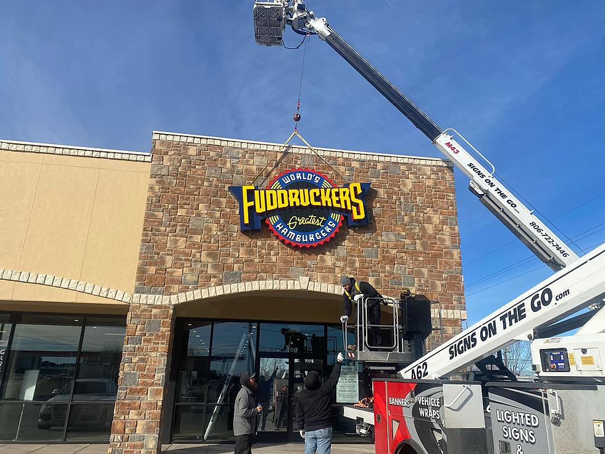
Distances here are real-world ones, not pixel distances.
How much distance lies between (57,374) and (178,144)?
23.6ft

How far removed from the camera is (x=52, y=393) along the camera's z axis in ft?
39.9

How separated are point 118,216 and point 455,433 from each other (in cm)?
955

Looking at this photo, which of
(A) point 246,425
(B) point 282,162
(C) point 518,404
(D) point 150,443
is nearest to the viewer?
(C) point 518,404

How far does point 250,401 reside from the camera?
824 cm

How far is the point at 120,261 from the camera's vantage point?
1103cm

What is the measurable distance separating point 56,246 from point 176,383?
495 cm

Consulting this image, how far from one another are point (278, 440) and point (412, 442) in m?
8.13

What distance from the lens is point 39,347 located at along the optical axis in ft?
40.8

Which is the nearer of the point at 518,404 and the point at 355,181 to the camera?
the point at 518,404

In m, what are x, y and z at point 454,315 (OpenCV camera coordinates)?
(3.99, 2.34, 11.67)

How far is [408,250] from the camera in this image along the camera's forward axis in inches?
474

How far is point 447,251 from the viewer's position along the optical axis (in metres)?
12.2

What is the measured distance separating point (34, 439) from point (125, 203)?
22.1ft

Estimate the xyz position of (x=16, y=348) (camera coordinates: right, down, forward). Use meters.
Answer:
(-7.98, 3.40, 12.39)

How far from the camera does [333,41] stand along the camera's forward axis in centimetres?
1395

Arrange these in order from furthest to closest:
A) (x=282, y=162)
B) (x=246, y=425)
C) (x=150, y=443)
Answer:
1. (x=282, y=162)
2. (x=150, y=443)
3. (x=246, y=425)

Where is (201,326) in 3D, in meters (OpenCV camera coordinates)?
(-2.99, 2.95, 13.15)

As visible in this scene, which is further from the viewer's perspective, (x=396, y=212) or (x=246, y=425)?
(x=396, y=212)

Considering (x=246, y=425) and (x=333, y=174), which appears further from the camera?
(x=333, y=174)

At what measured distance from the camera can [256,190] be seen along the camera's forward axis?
1166 centimetres

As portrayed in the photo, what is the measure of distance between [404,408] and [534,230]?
684cm

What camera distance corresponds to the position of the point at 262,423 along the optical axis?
12.5 metres
